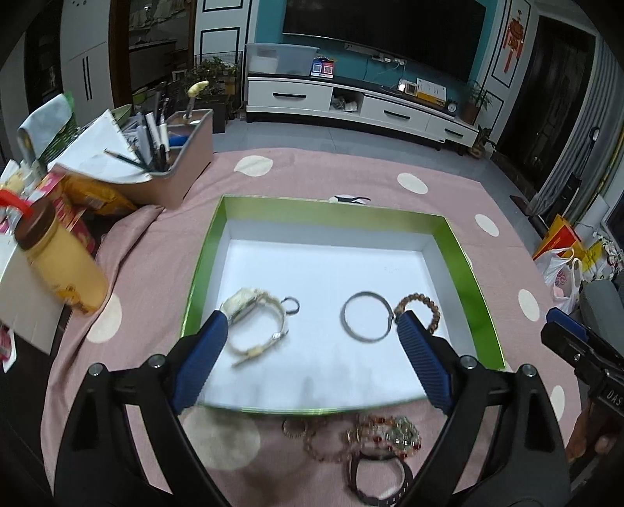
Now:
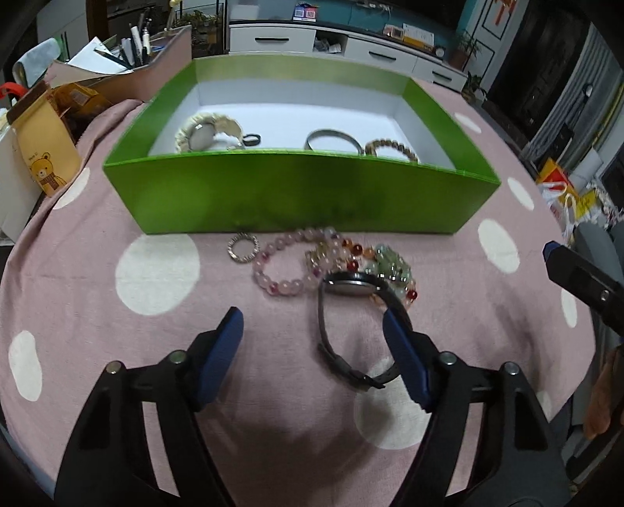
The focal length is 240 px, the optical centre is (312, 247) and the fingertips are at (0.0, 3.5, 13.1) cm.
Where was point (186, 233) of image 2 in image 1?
[244, 411]
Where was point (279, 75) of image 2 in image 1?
[313, 217]
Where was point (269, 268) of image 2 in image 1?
[315, 441]
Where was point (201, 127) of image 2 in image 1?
[245, 307]
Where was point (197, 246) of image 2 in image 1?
[256, 423]
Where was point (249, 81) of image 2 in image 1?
[283, 225]
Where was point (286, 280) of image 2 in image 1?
[328, 452]
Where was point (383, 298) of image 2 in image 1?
[398, 458]
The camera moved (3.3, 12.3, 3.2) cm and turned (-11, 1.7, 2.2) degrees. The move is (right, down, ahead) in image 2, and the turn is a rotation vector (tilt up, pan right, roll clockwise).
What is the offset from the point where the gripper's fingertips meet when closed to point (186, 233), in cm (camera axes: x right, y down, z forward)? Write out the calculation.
In image 1: (244, 411)
Lens distortion: too large to triangulate
Depth by eye ≈ 16.1 cm
Right of the camera ≈ -9.4 cm
Down from the camera ≈ -1.0 cm
From the fingertips = (right, down, depth) - fingertips = (-9.4, -1.0, 16.1) - (0.0, 3.5, 13.1) = (-9.4, -4.5, 3.0) cm
Between the fingers? no
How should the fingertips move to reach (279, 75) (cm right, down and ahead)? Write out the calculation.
In image 1: (313, 217)
Lens distortion: too large to triangulate
Depth by eye ≈ 23.1 cm
Right of the camera ≈ -3.9 cm
Down from the camera ≈ -20.6 cm
From the fingertips = (right, down, depth) - fingertips = (-3.9, -20.6, 23.1) - (0.0, 3.5, 13.1) = (-3.9, -24.1, 10.0) cm
Between the fingers? no
